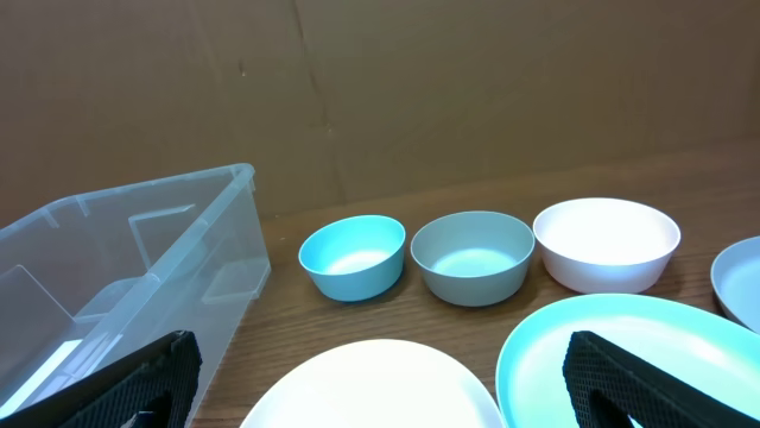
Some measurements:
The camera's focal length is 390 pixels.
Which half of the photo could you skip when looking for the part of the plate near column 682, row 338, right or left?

Left

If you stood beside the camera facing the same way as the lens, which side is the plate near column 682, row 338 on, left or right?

Right

